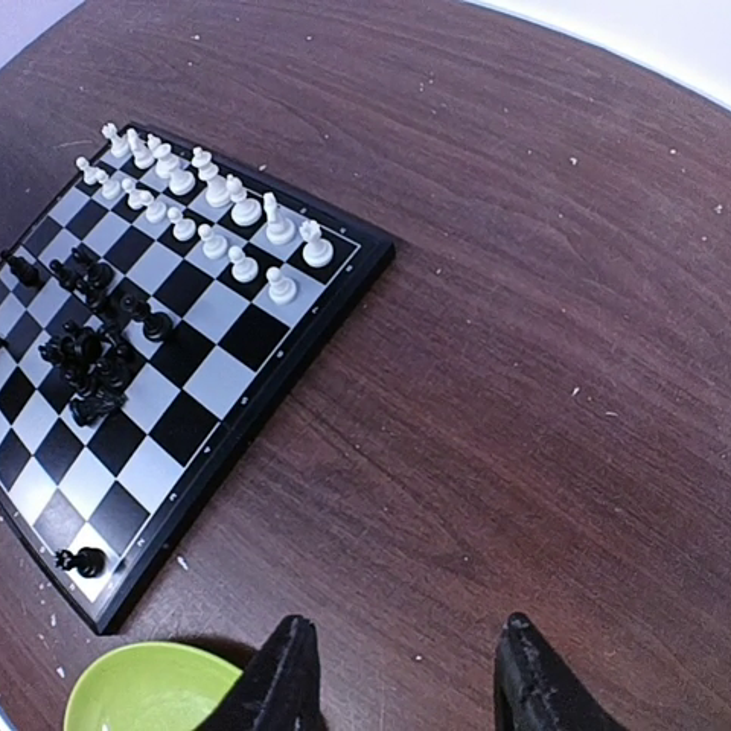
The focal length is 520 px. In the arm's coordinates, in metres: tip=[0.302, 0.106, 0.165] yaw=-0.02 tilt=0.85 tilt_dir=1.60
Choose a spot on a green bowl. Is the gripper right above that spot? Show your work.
Green bowl: at (163, 686)
Going straight down, the gripper lands at: (424, 607)
Gap right in the image ≈ -0.138 m
Gap up in the image ≈ -0.051 m
Image right, in the arm's axes = (cos(yaw), sin(yaw)) = (cos(-0.02), sin(-0.02)) = (1.000, -0.020)
Image up, in the arm's axes = (-sin(yaw), cos(yaw)) = (0.020, 1.000)
Move = gap right * image right + gap up * image up = -0.138 * (1.000, -0.020) + (-0.051) * (0.020, 1.000) = (-0.139, -0.048) m
New position = tip + move = (0.302, 0.106) + (-0.139, -0.048) = (0.163, 0.058) m
Length of the move = sqrt((-0.139)^2 + (-0.048)^2) = 0.147 m
Lined up (within 0.02 m)? 0.147 >= 0.02, so no
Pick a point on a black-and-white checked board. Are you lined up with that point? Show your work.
Black-and-white checked board: at (122, 483)
Going straight down, the gripper lands at: (424, 607)
Gap right in the image ≈ -0.163 m
Gap up in the image ≈ 0.059 m
Image right, in the arm's axes = (cos(yaw), sin(yaw)) = (cos(-0.02), sin(-0.02)) = (1.000, -0.020)
Image up, in the arm's axes = (-sin(yaw), cos(yaw)) = (0.020, 1.000)
Move = gap right * image right + gap up * image up = -0.163 * (1.000, -0.020) + 0.059 * (0.020, 1.000) = (-0.162, 0.062) m
New position = tip + move = (0.302, 0.106) + (-0.162, 0.062) = (0.140, 0.168) m
Length of the move = sqrt((-0.162)^2 + 0.062^2) = 0.173 m
Lined up (within 0.02 m)? 0.173 >= 0.02, so no
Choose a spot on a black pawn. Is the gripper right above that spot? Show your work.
Black pawn: at (28, 274)
Going straight down, the gripper lands at: (424, 607)
Gap right in the image ≈ -0.282 m
Gap up in the image ≈ 0.205 m
Image right, in the arm's axes = (cos(yaw), sin(yaw)) = (cos(-0.02), sin(-0.02)) = (1.000, -0.020)
Image up, in the arm's axes = (-sin(yaw), cos(yaw)) = (0.020, 1.000)
Move = gap right * image right + gap up * image up = -0.282 * (1.000, -0.020) + 0.205 * (0.020, 1.000) = (-0.278, 0.211) m
New position = tip + move = (0.302, 0.106) + (-0.278, 0.211) = (0.024, 0.317) m
Length of the move = sqrt((-0.278)^2 + 0.211^2) = 0.349 m
Lined up (within 0.02 m)? 0.349 >= 0.02, so no
